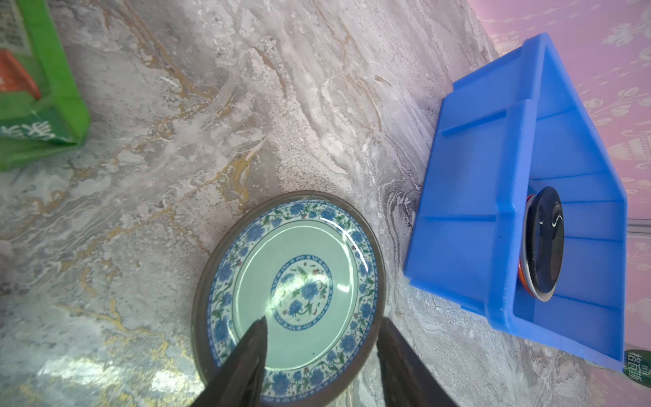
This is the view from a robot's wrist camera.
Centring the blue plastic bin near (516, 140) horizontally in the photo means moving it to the left.
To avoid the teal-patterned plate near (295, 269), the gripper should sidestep right.
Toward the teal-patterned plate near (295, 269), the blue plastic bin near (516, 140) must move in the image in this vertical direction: down.
